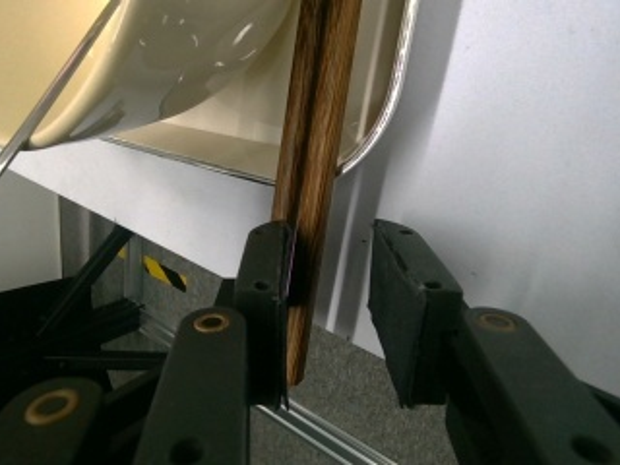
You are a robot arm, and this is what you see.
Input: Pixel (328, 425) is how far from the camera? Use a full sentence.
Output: The estimated depth of pixel (328, 425) from the camera is 0.953 meters.
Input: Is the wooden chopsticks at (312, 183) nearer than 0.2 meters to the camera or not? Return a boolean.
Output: True
